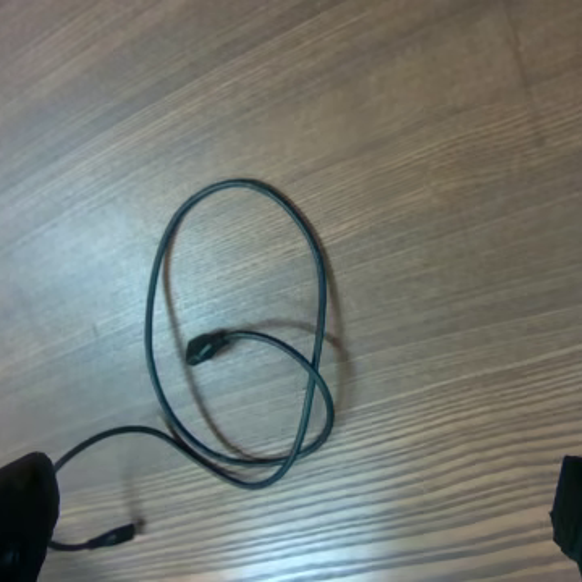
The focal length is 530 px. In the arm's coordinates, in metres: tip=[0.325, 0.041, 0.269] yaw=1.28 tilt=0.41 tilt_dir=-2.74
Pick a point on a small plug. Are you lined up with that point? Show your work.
Small plug: at (207, 345)
Where the gripper would land: (424, 297)
Gap right in the image: about -0.167 m
Gap up in the image: about -0.045 m
Image right, in the arm's axes = (cos(yaw), sin(yaw)) = (cos(1.28), sin(1.28)) = (0.287, 0.958)
Image up, in the arm's axes = (-sin(yaw), cos(yaw)) = (-0.958, 0.287)
Move = gap right * image right + gap up * image up = -0.167 * (0.287, 0.958) + (-0.045) * (-0.958, 0.287) = (-0.005, -0.173) m
New position = tip + move = (0.325, 0.041) + (-0.005, -0.173) = (0.320, -0.132) m
Distance to move = sqrt((-0.005)^2 + (-0.173)^2) = 0.173 m
Lined up (within 0.02 m)? 0.173 >= 0.02, so no
